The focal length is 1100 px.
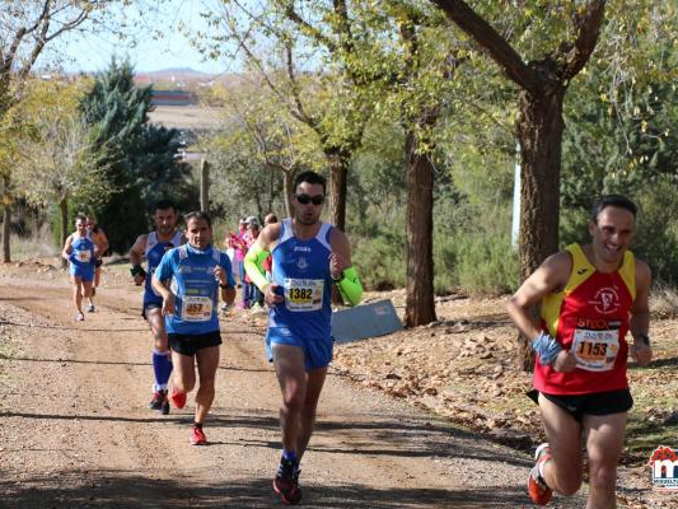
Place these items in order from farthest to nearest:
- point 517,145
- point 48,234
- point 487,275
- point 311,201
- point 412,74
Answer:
1. point 48,234
2. point 487,275
3. point 517,145
4. point 412,74
5. point 311,201

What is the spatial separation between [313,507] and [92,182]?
32672 millimetres

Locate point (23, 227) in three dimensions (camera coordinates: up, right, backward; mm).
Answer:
(1217, -14039, -48849)

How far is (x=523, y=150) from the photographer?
13126 millimetres

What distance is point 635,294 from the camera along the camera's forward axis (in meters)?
6.56

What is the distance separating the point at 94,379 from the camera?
1373 centimetres

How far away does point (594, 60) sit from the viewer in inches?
570

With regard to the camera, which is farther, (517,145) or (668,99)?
(668,99)

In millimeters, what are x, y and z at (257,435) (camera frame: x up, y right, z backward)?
(-1699, -763, -10313)

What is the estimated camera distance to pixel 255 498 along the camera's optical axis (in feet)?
25.7

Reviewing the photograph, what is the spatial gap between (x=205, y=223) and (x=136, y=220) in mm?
35549

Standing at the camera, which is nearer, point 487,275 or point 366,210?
point 487,275

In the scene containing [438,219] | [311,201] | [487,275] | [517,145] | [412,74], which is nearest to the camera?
[311,201]

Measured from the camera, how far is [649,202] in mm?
23715

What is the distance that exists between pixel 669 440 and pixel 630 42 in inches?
203

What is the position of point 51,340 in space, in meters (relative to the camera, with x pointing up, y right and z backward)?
(-1.38, -4.61, -17.59)

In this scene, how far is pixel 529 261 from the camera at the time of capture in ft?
43.2

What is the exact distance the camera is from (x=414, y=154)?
18.5 m

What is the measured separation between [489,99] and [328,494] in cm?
954

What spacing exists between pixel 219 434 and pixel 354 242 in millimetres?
20511

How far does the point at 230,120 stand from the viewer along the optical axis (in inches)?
1652

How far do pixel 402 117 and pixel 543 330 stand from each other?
10231 millimetres

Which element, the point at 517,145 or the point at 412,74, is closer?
the point at 412,74
